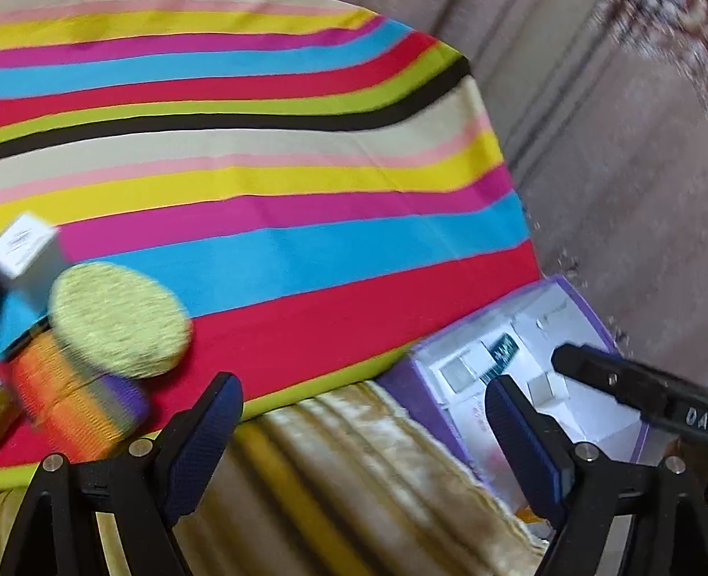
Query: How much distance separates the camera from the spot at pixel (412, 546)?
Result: Around 11 centimetres.
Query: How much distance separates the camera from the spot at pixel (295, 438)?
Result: Around 16 centimetres.
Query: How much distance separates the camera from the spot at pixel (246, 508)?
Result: Around 12 centimetres.
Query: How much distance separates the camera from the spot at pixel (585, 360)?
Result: Around 15 centimetres.
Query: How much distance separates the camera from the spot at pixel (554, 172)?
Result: Around 87 centimetres.
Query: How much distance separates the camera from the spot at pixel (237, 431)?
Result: Around 16 centimetres.
